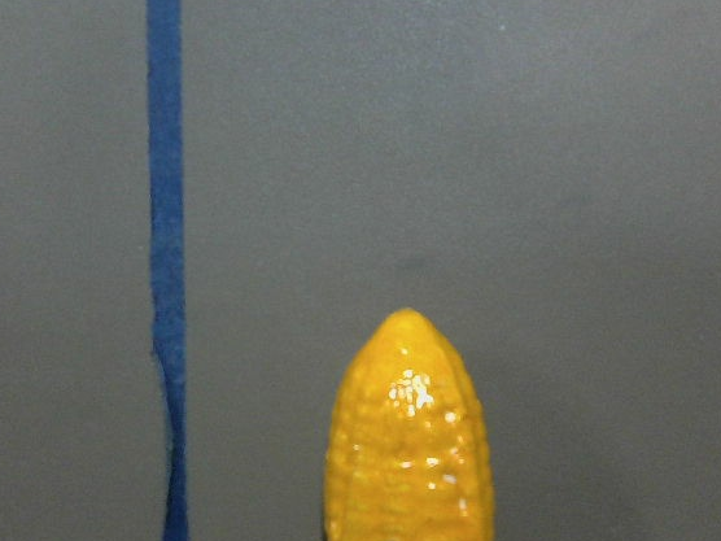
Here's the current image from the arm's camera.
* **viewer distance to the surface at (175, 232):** 174 mm
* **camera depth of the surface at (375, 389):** 132 mm
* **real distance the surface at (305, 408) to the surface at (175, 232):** 63 mm
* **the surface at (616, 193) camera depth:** 170 mm
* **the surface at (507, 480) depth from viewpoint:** 173 mm
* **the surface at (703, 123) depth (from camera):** 170 mm
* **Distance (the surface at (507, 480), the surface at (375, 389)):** 66 mm
